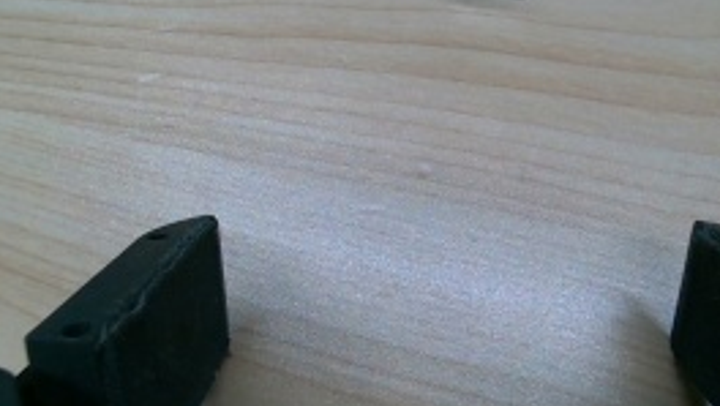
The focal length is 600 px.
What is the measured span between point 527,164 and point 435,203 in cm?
2.1

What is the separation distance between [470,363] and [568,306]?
0.021 metres

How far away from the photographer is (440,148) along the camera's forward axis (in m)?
0.120

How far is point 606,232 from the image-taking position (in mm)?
108

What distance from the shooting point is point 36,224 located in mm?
116

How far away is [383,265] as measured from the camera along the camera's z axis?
0.108 metres

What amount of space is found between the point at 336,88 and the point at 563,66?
50mm

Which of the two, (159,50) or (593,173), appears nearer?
(593,173)

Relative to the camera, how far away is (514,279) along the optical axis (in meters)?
0.105

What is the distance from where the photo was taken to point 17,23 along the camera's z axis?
0.474 feet

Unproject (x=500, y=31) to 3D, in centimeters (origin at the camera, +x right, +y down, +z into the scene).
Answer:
(3.2, -3.9, 13.5)

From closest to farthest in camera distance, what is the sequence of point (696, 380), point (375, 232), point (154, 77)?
1. point (696, 380)
2. point (375, 232)
3. point (154, 77)

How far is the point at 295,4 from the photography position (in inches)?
5.64

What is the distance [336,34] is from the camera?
0.451 feet

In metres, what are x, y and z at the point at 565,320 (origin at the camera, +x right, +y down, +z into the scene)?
(0.036, 0.020, 0.100)

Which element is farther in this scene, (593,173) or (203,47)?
(203,47)

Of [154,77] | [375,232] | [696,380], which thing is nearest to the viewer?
[696,380]

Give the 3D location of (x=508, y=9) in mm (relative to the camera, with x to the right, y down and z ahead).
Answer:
(35, -45, 139)

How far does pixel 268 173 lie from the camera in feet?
0.392

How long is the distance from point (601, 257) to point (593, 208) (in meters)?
0.010

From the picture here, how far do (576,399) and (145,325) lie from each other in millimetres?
67

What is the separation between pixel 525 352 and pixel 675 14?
91 millimetres

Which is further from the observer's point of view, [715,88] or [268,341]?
[715,88]
